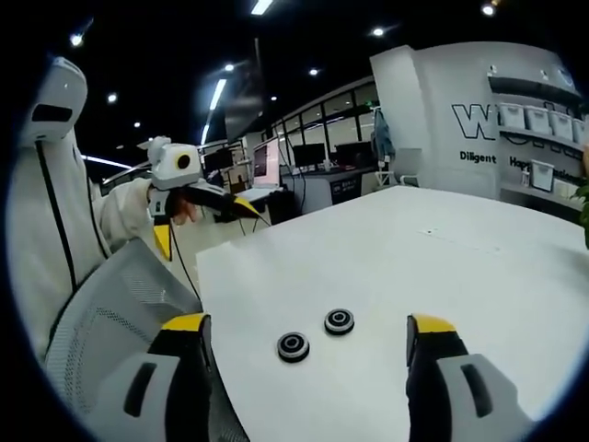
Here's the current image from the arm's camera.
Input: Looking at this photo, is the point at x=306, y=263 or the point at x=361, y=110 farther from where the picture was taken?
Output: My answer is the point at x=361, y=110.
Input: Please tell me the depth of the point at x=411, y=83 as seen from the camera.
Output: Maybe 1.70m.
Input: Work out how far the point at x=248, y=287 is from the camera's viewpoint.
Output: Close to 0.39m.
